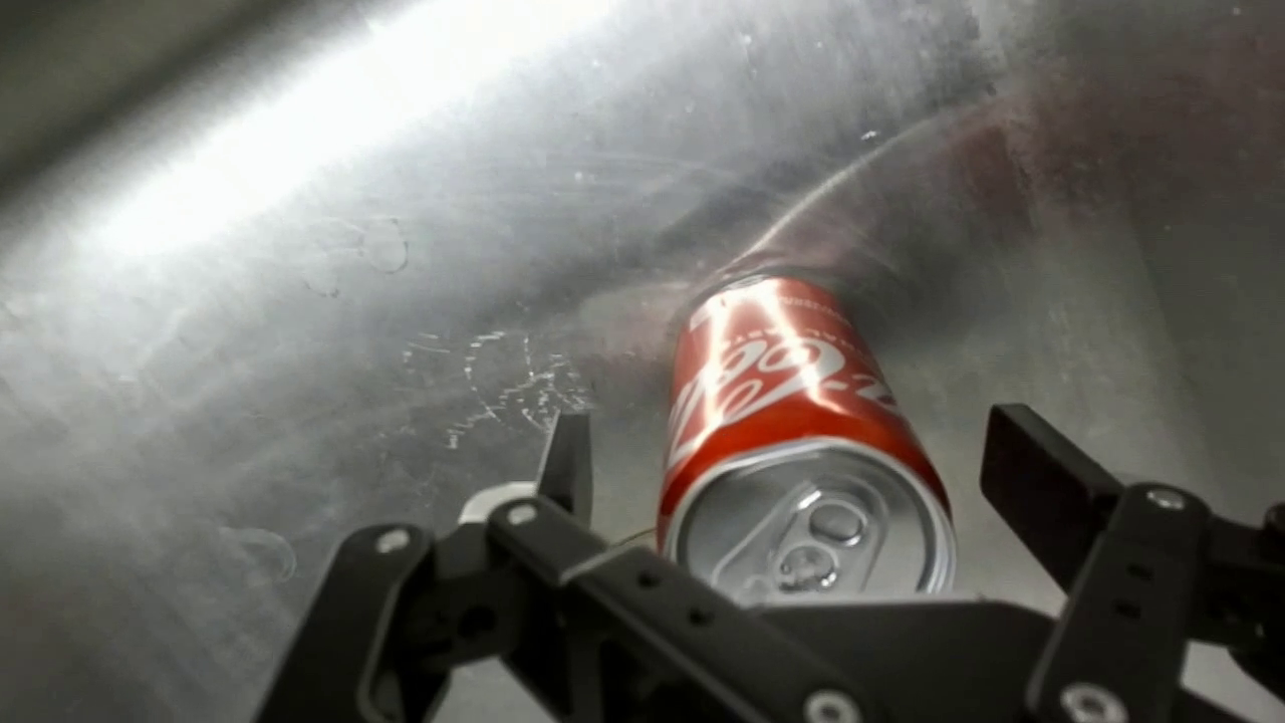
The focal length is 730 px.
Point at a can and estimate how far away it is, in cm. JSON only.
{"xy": [783, 373], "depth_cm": 15.4}
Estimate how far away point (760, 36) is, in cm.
20.0
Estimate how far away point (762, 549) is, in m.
0.138
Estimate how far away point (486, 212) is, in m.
0.222
